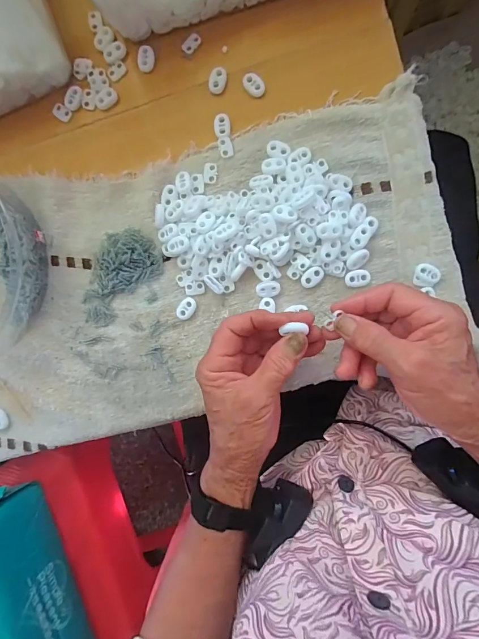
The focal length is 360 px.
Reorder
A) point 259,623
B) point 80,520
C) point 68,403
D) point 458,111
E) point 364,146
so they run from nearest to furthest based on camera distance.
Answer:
point 259,623, point 364,146, point 68,403, point 80,520, point 458,111

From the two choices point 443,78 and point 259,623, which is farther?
point 443,78

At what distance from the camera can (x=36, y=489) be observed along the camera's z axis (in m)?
0.414

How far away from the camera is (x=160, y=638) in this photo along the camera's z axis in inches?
11.92

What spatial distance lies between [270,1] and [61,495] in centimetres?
56.5

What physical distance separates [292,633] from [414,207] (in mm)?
340

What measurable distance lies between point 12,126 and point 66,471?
37.8 centimetres

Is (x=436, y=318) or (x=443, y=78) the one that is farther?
(x=443, y=78)

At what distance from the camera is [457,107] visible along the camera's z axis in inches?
29.05

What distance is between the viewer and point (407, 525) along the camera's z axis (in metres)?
0.288

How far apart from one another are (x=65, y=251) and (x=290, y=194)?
0.225 m

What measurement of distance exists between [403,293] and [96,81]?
0.341 metres

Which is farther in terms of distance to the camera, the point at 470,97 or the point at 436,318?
the point at 470,97

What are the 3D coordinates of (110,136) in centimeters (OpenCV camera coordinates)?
(-12.6, -17.9, 35.6)

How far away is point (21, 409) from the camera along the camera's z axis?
379 millimetres

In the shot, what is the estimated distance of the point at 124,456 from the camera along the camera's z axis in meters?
0.897

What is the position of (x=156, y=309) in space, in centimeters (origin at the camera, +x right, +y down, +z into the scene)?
(-8.2, -1.0, 35.9)

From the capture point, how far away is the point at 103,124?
13.99 inches

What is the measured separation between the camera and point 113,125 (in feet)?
1.167

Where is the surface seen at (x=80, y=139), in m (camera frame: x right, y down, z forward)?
(-0.157, -0.177, 0.358)

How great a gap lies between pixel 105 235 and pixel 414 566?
0.374 m

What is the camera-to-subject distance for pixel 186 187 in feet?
1.121

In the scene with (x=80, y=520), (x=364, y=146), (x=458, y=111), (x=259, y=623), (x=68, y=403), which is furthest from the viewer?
(x=458, y=111)
